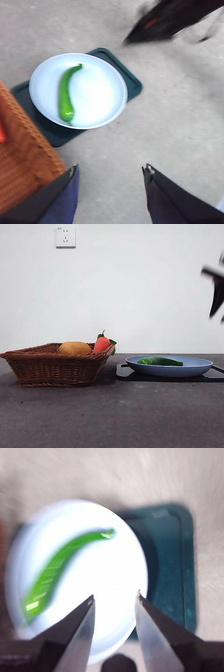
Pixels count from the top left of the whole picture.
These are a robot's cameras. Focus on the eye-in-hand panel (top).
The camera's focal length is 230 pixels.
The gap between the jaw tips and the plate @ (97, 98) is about 39.5 cm.
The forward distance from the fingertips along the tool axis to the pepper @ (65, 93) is 36.0 cm.
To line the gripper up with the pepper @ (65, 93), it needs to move 9.6 cm left.
